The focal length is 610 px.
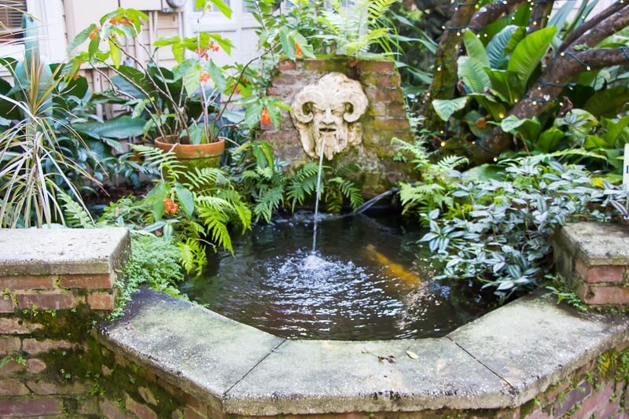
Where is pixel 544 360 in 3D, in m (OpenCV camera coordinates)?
(0.83, 0.54, 2.20)

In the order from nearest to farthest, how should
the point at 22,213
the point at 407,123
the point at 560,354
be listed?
1. the point at 560,354
2. the point at 22,213
3. the point at 407,123

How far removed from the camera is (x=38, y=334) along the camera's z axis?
2.52 metres

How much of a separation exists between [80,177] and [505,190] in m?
3.09

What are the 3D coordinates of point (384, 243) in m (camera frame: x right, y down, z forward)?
(0.48, 0.23, 4.17)

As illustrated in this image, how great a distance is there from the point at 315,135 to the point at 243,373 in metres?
2.91

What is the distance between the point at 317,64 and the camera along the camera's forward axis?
15.6ft

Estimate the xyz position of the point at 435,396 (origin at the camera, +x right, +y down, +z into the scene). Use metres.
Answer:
(0.40, 0.62, 2.02)

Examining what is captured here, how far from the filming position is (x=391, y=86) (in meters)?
4.79

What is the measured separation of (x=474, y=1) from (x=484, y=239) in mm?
3041

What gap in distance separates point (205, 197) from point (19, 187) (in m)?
1.18

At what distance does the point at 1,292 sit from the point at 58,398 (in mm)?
507

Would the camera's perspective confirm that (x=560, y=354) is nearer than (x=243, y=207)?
Yes

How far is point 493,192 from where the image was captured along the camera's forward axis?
12.1 feet

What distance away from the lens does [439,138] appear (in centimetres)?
545

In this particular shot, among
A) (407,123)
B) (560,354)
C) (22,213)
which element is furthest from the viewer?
(407,123)

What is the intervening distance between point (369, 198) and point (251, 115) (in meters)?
1.37

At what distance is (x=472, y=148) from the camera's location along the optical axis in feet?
17.0

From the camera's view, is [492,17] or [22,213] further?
[492,17]

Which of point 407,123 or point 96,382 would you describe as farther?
point 407,123

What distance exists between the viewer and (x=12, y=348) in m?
2.54

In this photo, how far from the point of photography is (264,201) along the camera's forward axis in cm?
449

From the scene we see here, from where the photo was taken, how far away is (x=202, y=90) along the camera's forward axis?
457cm
